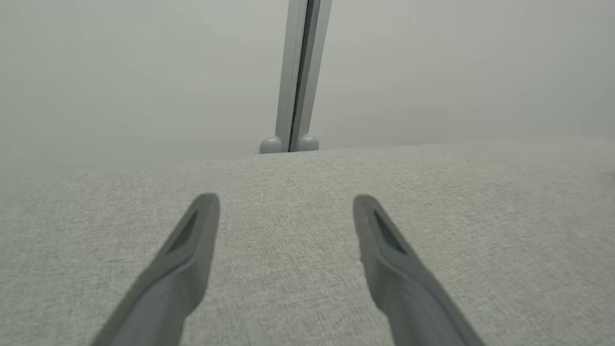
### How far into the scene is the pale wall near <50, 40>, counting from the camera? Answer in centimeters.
42.6

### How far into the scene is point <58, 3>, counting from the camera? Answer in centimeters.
41.0

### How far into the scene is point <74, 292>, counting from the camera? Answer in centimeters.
15.5

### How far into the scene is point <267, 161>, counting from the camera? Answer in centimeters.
30.2

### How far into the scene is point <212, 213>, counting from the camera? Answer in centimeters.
9.5

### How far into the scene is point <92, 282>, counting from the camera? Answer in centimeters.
16.1

